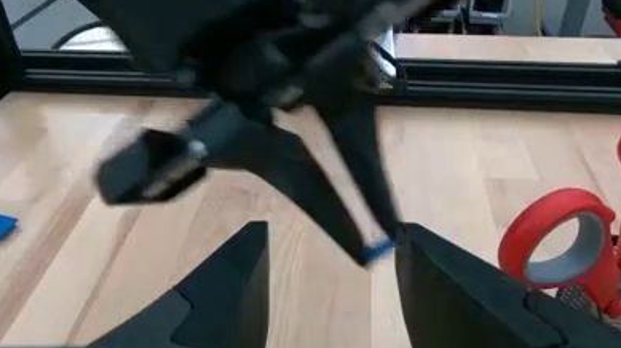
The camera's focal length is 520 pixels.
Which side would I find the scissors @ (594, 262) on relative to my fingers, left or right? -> right
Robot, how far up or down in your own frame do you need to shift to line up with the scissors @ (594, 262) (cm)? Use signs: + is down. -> 4.5
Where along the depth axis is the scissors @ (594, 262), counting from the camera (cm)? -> 18.4
